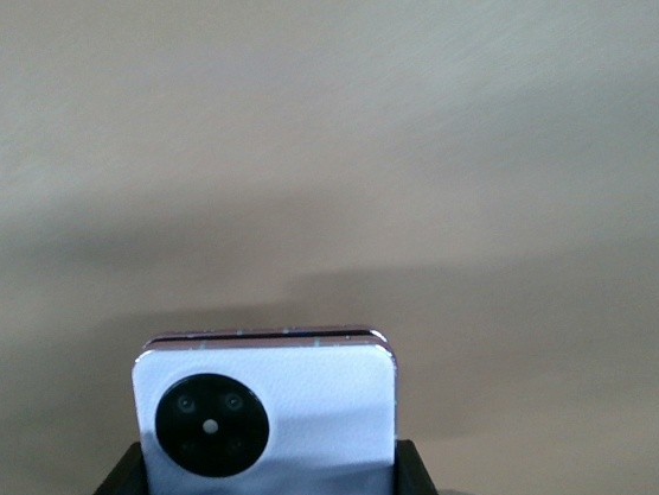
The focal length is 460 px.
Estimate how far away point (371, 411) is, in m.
0.124
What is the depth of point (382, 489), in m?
0.128
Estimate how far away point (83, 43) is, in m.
0.173
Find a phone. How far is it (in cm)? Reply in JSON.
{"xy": [268, 426], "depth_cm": 12.3}
